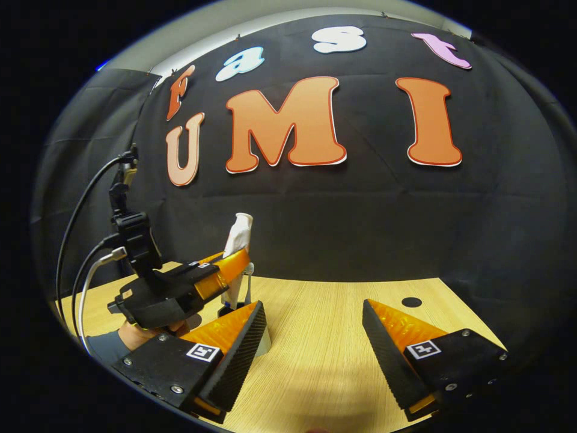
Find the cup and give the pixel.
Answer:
[262,343]

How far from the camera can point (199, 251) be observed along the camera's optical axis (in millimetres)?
707

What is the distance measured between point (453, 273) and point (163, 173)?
116.2 cm

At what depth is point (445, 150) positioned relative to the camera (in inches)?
12.54

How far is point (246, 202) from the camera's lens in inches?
22.64

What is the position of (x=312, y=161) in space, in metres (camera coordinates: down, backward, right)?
(-0.157, -0.464, 0.057)

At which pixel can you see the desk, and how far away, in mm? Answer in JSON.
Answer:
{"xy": [321, 361], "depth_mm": 227}

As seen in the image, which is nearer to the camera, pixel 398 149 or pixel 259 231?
pixel 398 149

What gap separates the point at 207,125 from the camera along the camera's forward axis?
56.8 centimetres

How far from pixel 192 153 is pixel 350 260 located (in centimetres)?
67.9

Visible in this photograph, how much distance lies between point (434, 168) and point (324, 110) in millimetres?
318

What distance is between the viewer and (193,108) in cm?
58.9

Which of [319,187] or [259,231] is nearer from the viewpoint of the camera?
[319,187]

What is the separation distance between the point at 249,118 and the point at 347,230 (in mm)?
460

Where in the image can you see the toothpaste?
(238,231)

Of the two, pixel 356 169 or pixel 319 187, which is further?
pixel 319 187

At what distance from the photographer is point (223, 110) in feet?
1.74

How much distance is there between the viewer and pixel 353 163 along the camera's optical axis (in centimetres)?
42.8

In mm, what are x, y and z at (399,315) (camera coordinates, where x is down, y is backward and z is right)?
(75, -96, 72)

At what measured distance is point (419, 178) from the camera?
37.1 centimetres
